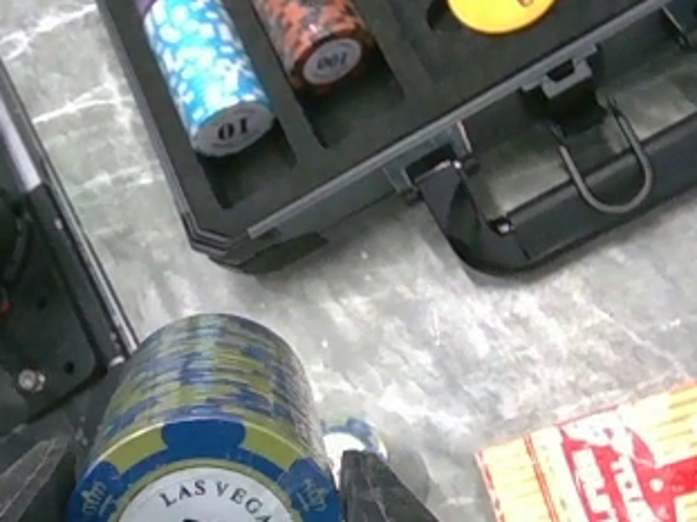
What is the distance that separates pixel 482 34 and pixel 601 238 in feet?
0.324

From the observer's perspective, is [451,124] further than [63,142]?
No

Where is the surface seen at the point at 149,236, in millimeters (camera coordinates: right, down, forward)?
(-103, -12, 493)

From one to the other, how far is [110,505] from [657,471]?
28.8 cm

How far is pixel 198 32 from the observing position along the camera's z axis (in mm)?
432

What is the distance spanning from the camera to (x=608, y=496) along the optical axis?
0.373m

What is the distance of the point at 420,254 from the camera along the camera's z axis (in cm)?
44.6

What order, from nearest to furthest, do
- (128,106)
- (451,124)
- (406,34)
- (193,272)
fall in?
(451,124) < (406,34) < (193,272) < (128,106)

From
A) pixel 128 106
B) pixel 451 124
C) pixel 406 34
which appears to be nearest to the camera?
pixel 451 124

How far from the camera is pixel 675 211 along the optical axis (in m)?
0.417

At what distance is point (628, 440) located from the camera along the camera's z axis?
0.377 m

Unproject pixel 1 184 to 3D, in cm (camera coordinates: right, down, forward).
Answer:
(-19.1, -4.2, 52.0)

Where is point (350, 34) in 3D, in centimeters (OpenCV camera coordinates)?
(-0.1, -9.4, 41.8)

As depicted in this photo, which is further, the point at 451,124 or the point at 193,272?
the point at 193,272

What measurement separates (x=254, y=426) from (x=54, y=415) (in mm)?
380

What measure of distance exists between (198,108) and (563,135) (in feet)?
0.499

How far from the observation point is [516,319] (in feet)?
1.391

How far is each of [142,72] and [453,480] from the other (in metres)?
0.234

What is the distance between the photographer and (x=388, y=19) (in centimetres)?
42.3

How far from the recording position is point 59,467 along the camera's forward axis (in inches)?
4.97

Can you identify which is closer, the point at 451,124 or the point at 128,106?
the point at 451,124

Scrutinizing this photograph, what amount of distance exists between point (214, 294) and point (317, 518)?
0.347 metres

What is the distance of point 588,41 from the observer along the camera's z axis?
393 mm
